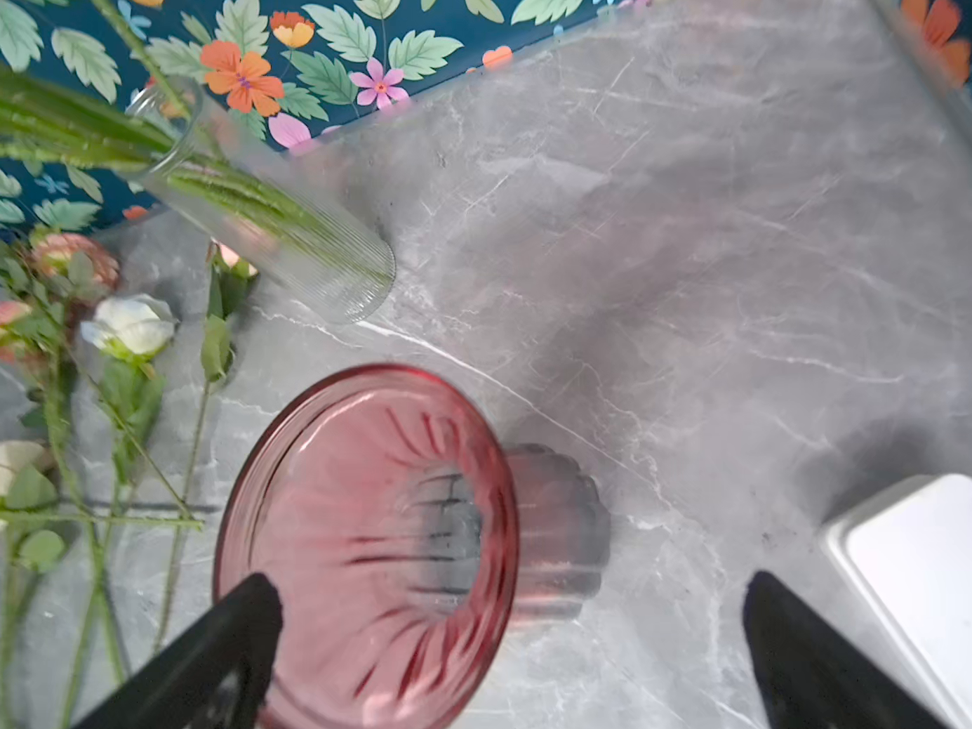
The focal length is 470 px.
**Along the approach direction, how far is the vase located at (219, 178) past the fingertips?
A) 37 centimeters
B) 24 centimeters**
B

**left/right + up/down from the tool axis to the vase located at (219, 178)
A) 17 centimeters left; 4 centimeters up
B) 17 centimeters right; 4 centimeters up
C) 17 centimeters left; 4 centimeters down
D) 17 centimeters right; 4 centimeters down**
A

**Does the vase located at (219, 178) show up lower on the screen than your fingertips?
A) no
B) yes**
A

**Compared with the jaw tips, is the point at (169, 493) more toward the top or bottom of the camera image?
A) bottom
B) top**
B

